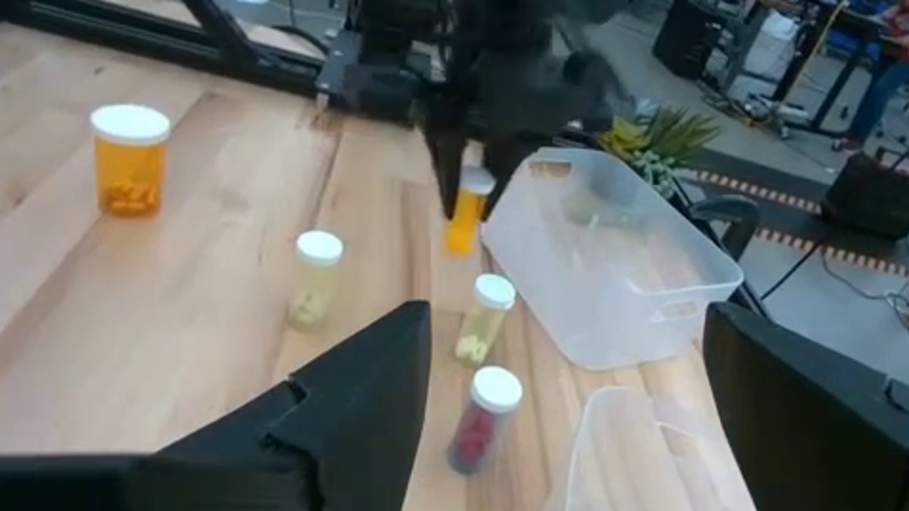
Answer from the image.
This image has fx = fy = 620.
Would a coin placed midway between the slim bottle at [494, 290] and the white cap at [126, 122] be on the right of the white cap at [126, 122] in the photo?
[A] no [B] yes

B

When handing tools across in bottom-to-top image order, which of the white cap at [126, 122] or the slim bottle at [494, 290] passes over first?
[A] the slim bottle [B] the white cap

A

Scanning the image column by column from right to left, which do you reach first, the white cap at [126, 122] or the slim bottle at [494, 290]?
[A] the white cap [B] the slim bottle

B

